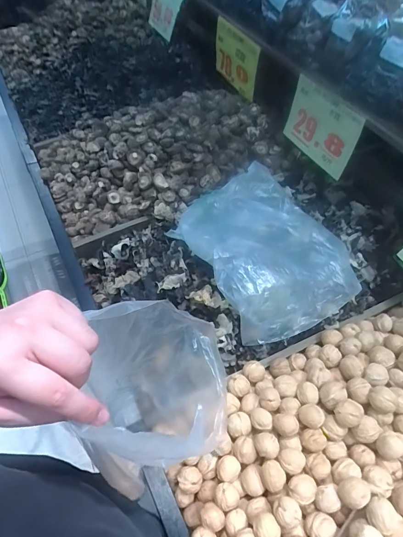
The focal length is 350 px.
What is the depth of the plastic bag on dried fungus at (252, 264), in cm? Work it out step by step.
Edges: (220, 188), (315, 325)
Physical size ~ 30.0 cm
Apparent size = sqrt((315 - 220)**2 + (325 - 188)**2) = 167 px
Distance = focal length * physical size / apparent size = 350 * 30.0 / 167 = 62.9 cm
